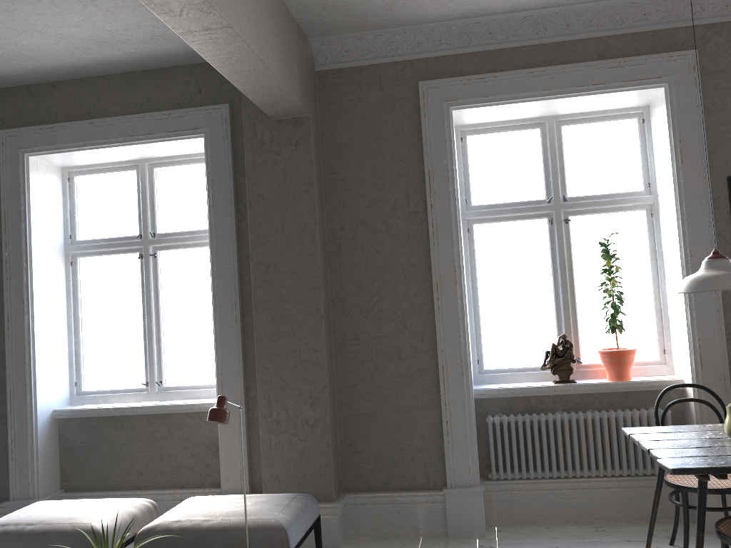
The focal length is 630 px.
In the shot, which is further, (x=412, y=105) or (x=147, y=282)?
(x=147, y=282)

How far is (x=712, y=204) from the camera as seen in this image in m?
3.94

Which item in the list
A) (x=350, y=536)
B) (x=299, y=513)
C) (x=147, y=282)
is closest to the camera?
(x=299, y=513)

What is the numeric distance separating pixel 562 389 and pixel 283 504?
194 cm

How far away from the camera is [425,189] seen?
4.20 metres

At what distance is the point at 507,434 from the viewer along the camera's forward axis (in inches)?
164

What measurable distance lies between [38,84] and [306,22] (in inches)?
85.3

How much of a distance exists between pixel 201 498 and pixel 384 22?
10.2 feet

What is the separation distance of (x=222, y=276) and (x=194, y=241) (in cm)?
63

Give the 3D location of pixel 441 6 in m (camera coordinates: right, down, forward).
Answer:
(0.30, -1.64, 3.88)

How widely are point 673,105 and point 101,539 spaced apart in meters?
4.13

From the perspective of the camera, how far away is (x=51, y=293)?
15.6ft

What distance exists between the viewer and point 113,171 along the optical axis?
4.95 m

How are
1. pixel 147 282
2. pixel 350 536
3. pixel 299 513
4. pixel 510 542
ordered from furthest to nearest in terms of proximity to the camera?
pixel 147 282 → pixel 350 536 → pixel 510 542 → pixel 299 513

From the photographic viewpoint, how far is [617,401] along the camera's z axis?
4.17 m

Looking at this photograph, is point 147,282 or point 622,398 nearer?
point 622,398

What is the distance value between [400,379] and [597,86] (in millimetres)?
2284

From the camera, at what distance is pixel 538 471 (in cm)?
411

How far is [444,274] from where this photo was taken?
13.5 feet

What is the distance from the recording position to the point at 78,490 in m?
4.66

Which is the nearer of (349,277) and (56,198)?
(349,277)

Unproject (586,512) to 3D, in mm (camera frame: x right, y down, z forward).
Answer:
(1269, 1565, 4145)

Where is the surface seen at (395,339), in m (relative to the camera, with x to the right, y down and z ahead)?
(0.02, 0.43, 4.18)
